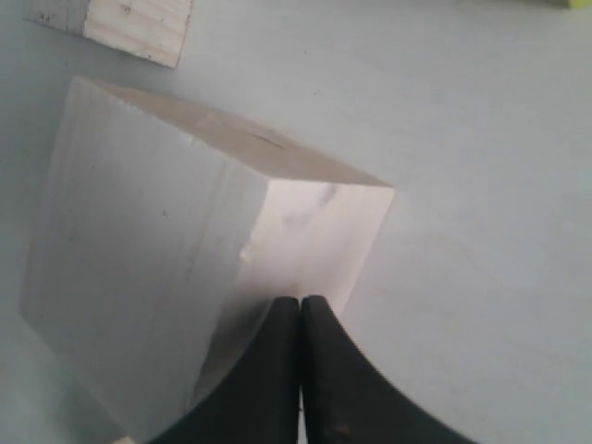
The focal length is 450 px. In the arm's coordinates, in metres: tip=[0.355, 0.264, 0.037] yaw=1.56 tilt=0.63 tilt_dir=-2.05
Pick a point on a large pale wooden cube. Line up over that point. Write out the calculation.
Large pale wooden cube: pixel (186, 216)
Going straight down, the gripper lands at: (383, 284)
Error right in the image ≈ -0.020 m
Error up in the image ≈ 0.031 m
Image right, in the arm's axes = (cos(yaw), sin(yaw)) = (cos(1.56), sin(1.56)) = (0.011, 1.000)
Image up, in the arm's axes = (-sin(yaw), cos(yaw)) = (-1.000, 0.011)
Move = error right * image right + error up * image up = -0.020 * (0.011, 1.000) + 0.031 * (-1.000, 0.011) = (-0.031, -0.020) m
Target = tip + move = (0.355, 0.264) + (-0.031, -0.020) = (0.324, 0.244) m
Distance to move = sqrt((-0.031)^2 + (-0.020)^2) = 0.037 m
Lined up already (within 0.02 m)? 0.037 >= 0.02, so no
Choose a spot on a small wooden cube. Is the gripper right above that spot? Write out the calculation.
Small wooden cube: pixel (144, 28)
Going straight down, the gripper lands at: (383, 284)
Error right in the image ≈ -0.107 m
Error up in the image ≈ 0.102 m
Image right, in the arm's axes = (cos(yaw), sin(yaw)) = (cos(1.56), sin(1.56)) = (0.011, 1.000)
Image up, in the arm's axes = (-sin(yaw), cos(yaw)) = (-1.000, 0.011)
Move = error right * image right + error up * image up = -0.107 * (0.011, 1.000) + 0.102 * (-1.000, 0.011) = (-0.103, -0.106) m
Target = tip + move = (0.355, 0.264) + (-0.103, -0.106) = (0.252, 0.158) m
Distance to move = sqrt((-0.103)^2 + (-0.106)^2) = 0.148 m
Lined up (within 0.02 m)? 0.148 >= 0.02, so no
